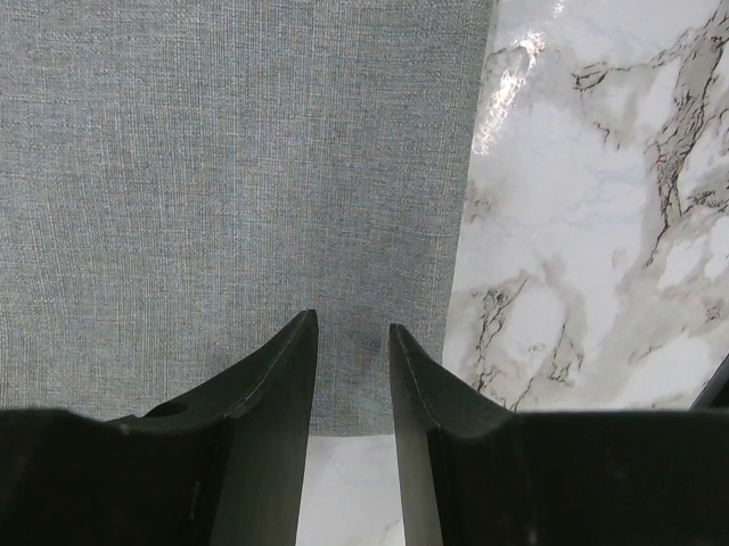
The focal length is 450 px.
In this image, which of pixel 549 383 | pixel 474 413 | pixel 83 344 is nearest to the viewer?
pixel 474 413

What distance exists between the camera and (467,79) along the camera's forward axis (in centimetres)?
15.5

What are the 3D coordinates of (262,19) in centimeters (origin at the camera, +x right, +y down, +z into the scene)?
(-3.5, -8.6, 14.7)

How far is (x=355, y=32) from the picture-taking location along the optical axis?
0.493ft

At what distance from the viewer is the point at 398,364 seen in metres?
0.105

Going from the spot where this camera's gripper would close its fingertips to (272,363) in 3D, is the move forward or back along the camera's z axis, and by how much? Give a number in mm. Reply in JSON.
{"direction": "back", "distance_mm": 44}

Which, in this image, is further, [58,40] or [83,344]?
[83,344]

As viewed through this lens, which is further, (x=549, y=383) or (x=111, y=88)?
(x=549, y=383)

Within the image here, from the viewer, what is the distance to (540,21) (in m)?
0.157

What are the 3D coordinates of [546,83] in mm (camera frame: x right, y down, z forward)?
(66, -72, 162)

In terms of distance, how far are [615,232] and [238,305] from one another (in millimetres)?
155

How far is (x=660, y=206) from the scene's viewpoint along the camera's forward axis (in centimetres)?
17.9

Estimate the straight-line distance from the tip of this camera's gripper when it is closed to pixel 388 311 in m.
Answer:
0.031

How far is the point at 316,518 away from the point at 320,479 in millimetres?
22

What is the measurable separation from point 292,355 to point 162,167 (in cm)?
9.2

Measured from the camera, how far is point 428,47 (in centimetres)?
15.2

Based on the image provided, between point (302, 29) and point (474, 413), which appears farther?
point (302, 29)

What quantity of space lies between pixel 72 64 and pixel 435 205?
0.131m

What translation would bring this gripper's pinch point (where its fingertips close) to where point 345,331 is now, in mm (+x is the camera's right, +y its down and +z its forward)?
(-2, 2, 29)

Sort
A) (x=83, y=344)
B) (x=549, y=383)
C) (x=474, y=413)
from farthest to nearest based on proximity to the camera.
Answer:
(x=549, y=383) → (x=83, y=344) → (x=474, y=413)

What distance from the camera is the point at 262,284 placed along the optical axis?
0.174m

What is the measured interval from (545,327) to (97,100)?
190 mm

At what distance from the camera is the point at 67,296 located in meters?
0.171

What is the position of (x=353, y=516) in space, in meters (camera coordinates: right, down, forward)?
(-0.007, 0.113, 0.210)

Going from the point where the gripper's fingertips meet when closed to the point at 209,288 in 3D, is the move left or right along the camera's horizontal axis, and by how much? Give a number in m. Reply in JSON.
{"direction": "left", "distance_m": 0.055}

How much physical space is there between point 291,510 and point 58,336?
0.122m

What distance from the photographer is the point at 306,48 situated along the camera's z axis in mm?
152
